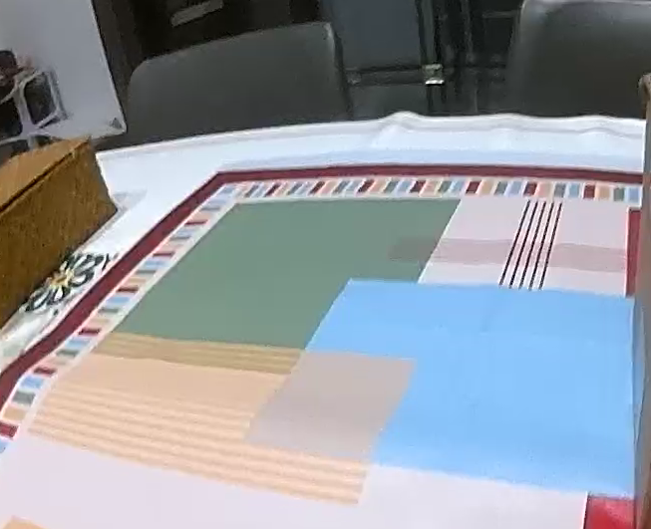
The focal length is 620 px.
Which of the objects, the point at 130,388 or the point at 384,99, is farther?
the point at 384,99

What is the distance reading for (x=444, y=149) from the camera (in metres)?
0.603

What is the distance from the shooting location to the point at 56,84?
1.977 m

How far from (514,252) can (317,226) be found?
0.172 metres

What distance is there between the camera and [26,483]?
0.334 meters

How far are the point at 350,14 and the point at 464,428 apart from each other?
1.488m

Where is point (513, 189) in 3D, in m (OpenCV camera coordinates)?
(0.155, -0.066, 0.499)

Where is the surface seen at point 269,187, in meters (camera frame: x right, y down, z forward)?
(-0.057, -0.078, 0.615)

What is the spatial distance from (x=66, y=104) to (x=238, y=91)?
56.55 inches

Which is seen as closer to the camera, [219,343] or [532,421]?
[532,421]

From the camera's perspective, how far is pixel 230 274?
0.477 meters

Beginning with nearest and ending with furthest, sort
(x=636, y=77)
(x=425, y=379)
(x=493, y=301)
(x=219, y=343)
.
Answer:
(x=425, y=379) → (x=493, y=301) → (x=219, y=343) → (x=636, y=77)

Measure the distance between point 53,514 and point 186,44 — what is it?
1.995 m

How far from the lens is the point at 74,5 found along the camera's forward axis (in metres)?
1.762

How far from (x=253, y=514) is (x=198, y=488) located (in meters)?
0.039

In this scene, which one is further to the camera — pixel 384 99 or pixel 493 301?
pixel 384 99

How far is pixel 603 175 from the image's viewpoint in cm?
49.4

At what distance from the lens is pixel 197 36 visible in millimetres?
2070

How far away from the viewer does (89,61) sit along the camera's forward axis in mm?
1867

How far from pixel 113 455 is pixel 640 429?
0.931 feet

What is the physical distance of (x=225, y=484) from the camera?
11.55 inches

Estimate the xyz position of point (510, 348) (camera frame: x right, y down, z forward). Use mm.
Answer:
(103, 46, 328)

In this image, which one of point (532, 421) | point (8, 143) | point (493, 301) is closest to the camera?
point (532, 421)
